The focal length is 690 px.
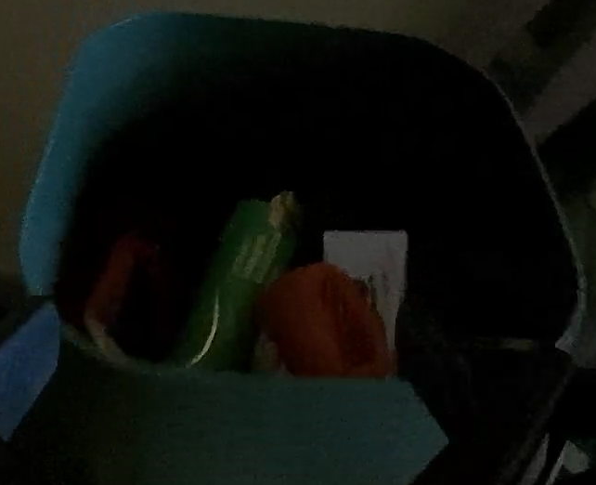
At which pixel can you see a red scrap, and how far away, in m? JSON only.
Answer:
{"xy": [124, 276], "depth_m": 0.428}

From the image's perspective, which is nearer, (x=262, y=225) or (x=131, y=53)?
(x=131, y=53)

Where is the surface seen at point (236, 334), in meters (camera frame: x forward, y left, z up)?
(0.404, 0.035, -0.054)

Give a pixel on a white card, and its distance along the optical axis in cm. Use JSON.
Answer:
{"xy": [366, 255], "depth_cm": 43.7}

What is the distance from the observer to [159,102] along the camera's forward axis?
0.40 m

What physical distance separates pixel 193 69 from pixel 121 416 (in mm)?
220

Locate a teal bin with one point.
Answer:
(87,173)

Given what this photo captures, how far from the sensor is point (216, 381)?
215mm

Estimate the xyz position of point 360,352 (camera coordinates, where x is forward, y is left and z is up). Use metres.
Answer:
(0.330, -0.030, -0.053)

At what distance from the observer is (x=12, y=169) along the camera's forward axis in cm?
76.1

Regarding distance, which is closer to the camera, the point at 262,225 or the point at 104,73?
the point at 104,73

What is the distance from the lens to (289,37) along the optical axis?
0.38 metres

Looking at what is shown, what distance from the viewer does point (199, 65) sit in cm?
38.7

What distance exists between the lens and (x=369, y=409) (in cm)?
23.4

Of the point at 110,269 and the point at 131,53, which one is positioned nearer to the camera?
the point at 131,53

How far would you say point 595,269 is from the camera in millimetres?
456

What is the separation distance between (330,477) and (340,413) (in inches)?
1.57

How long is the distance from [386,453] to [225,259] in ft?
0.66

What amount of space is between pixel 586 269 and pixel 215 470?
1.028ft

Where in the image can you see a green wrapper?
[245,276]

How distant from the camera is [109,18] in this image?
0.62 m
